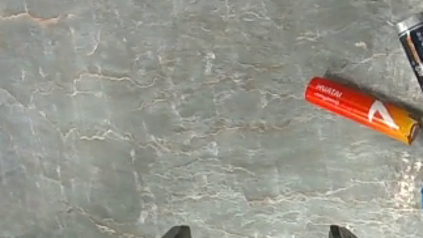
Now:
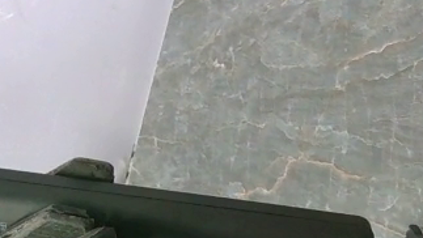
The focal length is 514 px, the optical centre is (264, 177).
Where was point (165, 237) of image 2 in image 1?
moved
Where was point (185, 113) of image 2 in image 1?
out of view
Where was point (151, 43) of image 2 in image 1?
out of view
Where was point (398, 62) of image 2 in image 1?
out of view
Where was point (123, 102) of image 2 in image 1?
out of view
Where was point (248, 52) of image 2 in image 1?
out of view
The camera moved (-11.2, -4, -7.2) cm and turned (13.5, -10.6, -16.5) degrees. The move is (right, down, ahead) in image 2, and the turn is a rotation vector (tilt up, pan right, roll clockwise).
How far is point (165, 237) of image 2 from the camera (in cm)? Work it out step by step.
Same point in image 1: it moved, so can't triangulate
Estimated depth ≈ 15.2 cm
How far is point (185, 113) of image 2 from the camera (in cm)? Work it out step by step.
Same point in image 1: out of view, so can't triangulate
Estimated depth ≈ 57.3 cm
